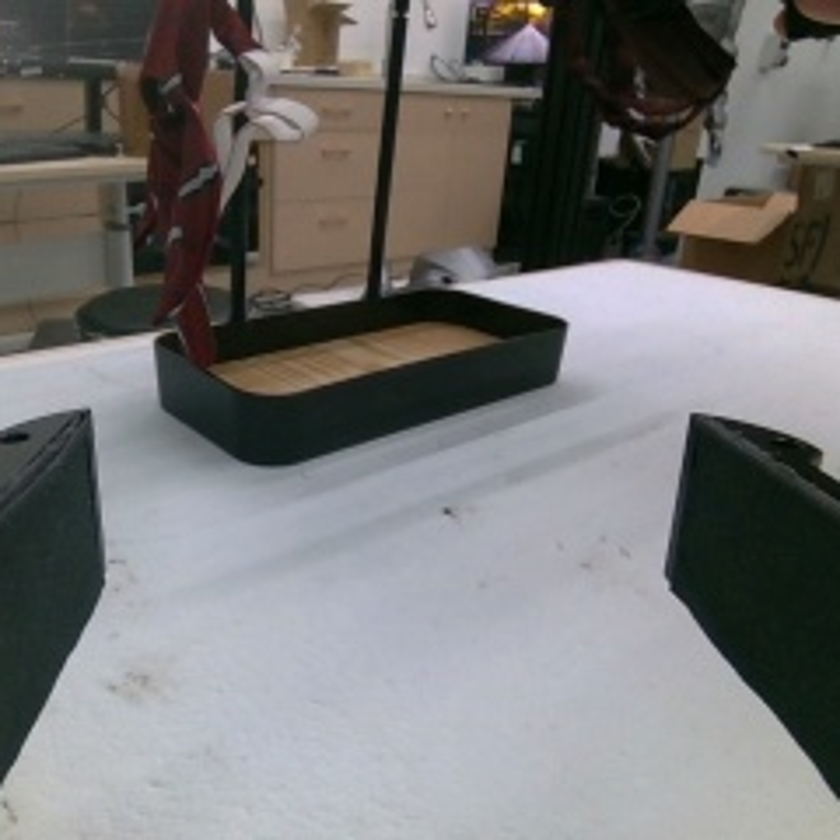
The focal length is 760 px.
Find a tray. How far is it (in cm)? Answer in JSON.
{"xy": [257, 407], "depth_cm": 28.8}
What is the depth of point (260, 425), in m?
0.290
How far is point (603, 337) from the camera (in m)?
0.472
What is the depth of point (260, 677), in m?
0.187
